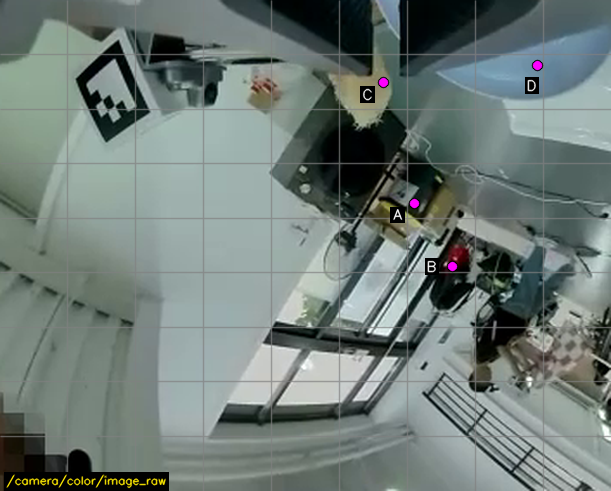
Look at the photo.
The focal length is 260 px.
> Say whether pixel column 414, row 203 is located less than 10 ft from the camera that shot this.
Yes.
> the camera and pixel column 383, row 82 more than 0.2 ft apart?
Yes.
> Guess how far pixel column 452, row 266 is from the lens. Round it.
Approximately 12 ft.
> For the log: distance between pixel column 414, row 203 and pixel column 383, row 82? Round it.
Approximately 7 ft.
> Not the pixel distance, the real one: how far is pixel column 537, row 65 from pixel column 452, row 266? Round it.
Approximately 14 ft.
